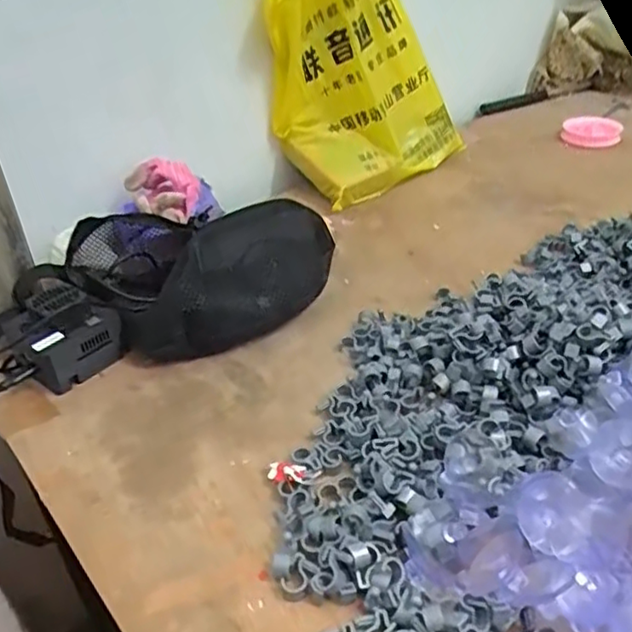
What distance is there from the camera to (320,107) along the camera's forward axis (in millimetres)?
848

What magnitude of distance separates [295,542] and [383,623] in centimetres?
7.4

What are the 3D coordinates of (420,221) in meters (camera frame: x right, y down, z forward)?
(0.125, -0.114, 0.770)

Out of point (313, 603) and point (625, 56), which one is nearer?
point (313, 603)

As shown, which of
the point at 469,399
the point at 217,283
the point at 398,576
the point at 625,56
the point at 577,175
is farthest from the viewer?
the point at 625,56

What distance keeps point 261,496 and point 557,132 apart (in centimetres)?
81.1

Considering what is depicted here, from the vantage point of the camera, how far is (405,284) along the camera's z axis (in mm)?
671

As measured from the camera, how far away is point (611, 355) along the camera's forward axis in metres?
0.472

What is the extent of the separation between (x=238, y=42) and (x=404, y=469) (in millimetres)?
502

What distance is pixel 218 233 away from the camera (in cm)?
62.1

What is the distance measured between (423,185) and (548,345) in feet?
1.336

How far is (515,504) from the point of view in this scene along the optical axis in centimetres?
37.6

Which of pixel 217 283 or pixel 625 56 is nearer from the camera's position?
pixel 217 283

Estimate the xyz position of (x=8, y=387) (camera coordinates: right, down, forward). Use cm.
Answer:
(-25.7, 6.0, 53.1)

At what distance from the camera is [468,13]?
0.941 m

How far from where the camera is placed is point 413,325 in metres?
0.576

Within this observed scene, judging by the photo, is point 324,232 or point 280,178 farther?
point 280,178

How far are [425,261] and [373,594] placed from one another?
42.1 centimetres

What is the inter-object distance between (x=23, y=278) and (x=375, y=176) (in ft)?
1.429

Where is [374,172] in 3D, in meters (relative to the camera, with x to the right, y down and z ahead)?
(0.074, -0.181, 0.813)

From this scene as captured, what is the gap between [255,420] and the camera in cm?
49.7

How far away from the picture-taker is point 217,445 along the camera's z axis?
474 millimetres

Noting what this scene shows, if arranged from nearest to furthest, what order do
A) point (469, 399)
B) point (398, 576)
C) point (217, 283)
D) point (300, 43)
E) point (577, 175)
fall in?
point (398, 576) < point (469, 399) < point (217, 283) < point (300, 43) < point (577, 175)
